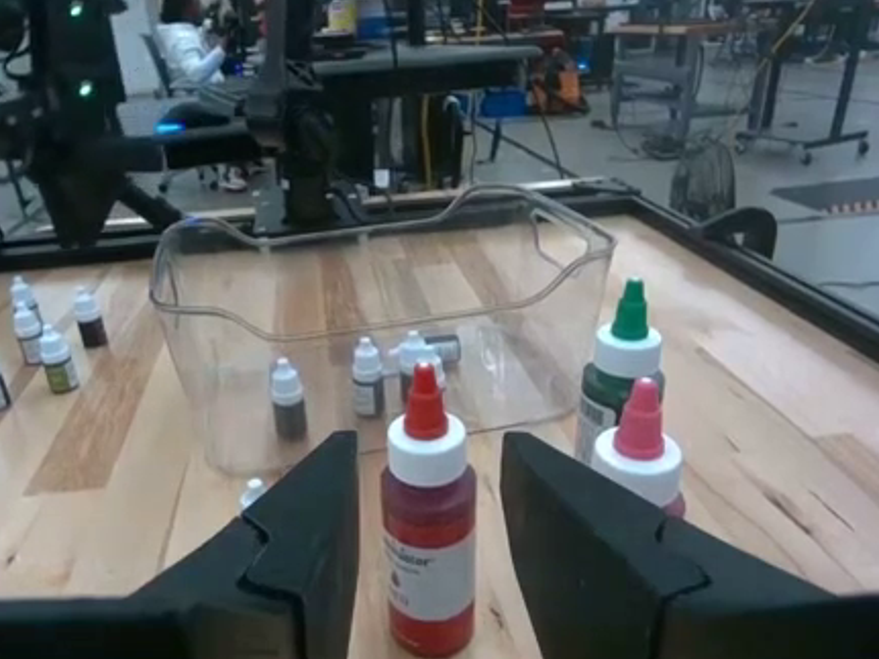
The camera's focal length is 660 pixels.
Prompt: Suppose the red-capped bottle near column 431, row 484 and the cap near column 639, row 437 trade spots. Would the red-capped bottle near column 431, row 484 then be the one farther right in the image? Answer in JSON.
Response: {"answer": "yes"}

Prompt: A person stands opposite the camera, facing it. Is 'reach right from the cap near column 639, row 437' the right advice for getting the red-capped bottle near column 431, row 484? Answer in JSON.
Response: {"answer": "yes"}

